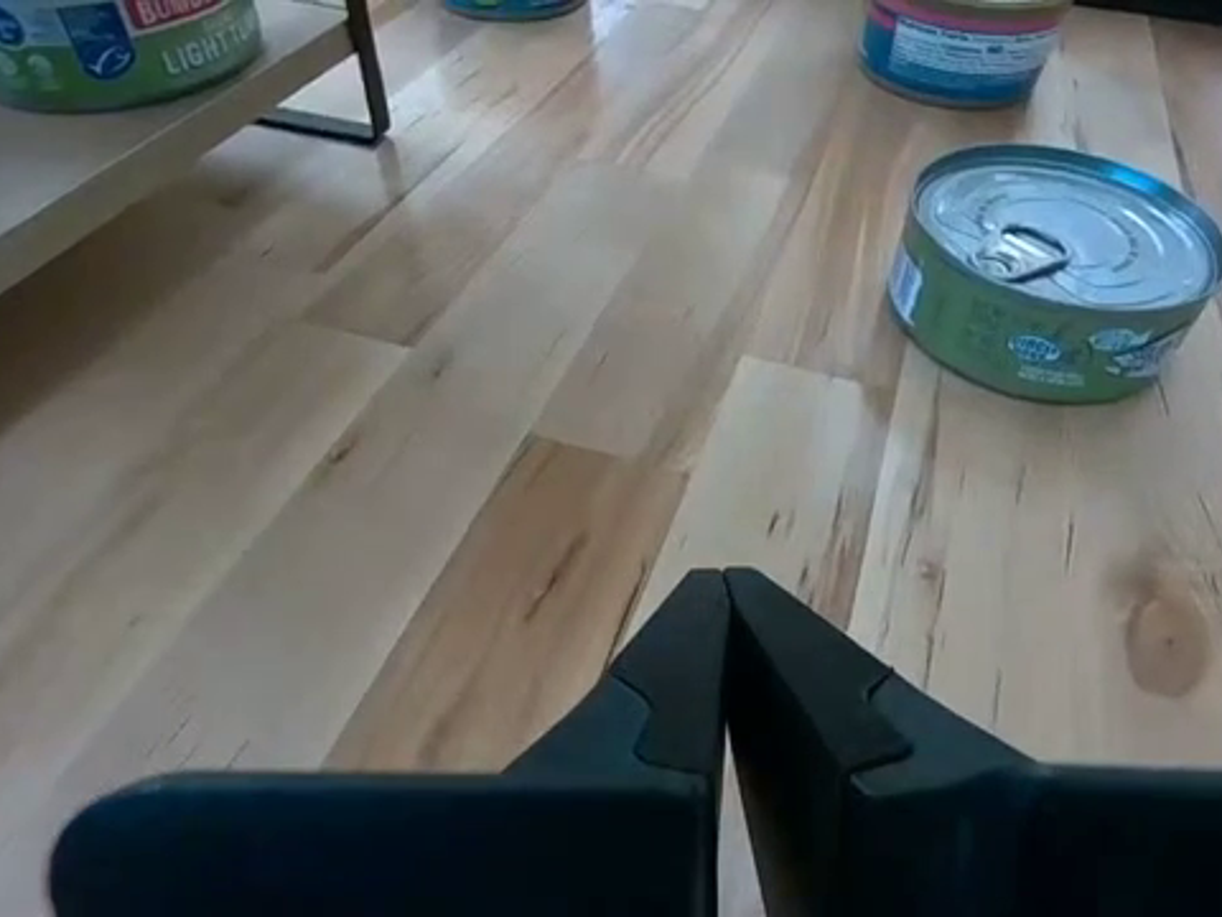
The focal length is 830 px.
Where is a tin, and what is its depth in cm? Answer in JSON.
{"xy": [958, 52], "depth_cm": 32.7}
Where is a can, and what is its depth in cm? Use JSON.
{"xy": [1060, 266], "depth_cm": 21.1}
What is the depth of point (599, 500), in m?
0.195
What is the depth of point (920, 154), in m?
0.316
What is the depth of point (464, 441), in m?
0.207
